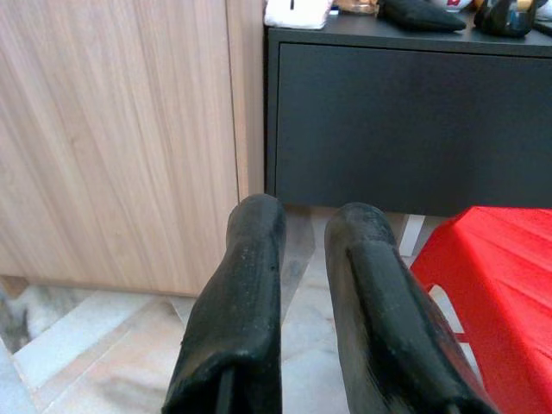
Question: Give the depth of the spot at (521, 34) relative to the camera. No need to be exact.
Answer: 55 cm.

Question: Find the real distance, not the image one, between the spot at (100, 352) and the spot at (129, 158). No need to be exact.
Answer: 42 cm.

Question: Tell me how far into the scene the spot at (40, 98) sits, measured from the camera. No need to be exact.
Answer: 47 cm.

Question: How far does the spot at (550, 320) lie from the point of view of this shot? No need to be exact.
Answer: 27 cm.

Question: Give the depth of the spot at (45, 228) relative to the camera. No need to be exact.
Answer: 62 cm.

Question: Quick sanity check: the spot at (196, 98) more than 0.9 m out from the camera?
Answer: No.

